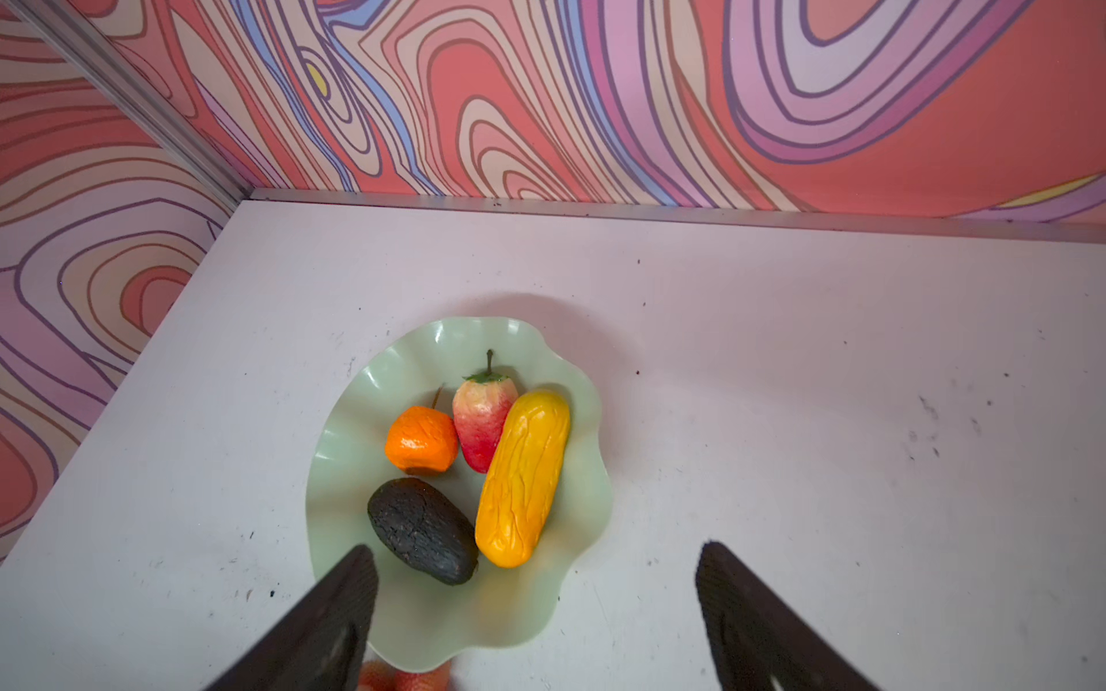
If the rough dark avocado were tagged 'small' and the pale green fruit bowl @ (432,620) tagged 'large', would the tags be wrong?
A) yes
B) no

B

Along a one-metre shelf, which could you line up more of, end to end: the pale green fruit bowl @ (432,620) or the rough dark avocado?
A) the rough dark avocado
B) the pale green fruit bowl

A

